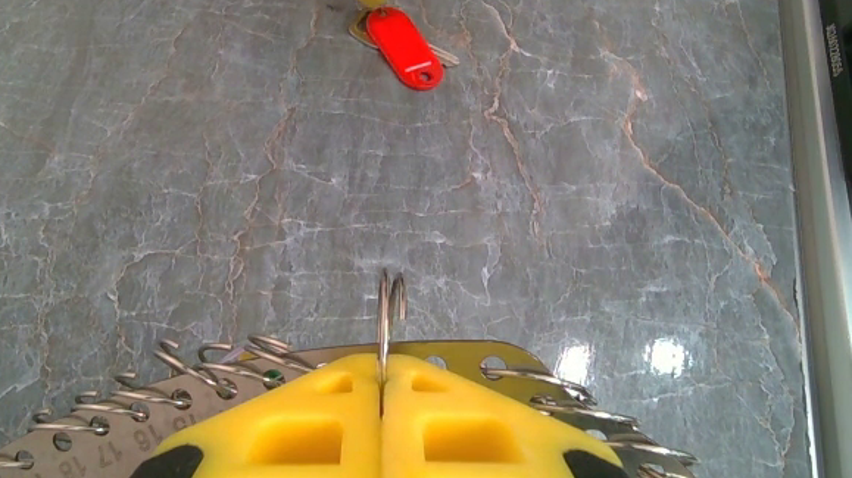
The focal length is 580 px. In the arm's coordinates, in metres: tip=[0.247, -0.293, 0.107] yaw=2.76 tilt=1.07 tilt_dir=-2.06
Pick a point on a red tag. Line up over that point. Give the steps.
Red tag: at (392, 30)
Where the gripper would land: (322, 467)
Offset right in the picture ≈ 0.021 m
Offset up in the picture ≈ 0.182 m
Picture right, in the arm's axes = (cos(yaw), sin(yaw)) = (cos(2.76), sin(2.76)) = (-0.928, 0.372)
Picture up, in the arm's axes = (-sin(yaw), cos(yaw)) = (-0.372, -0.928)
Move = offset right × picture right + offset up × picture up = 0.021 × (-0.928, 0.372) + 0.182 × (-0.372, -0.928) = (-0.087, -0.161) m
Goal = tip + move = (0.247, -0.293) + (-0.087, -0.161) = (0.160, -0.454) m
Length of the move = √((-0.087)² + (-0.161)²) = 0.183 m
Lined up before moving (within 0.02 m)? 0.183 ≥ 0.02, so no
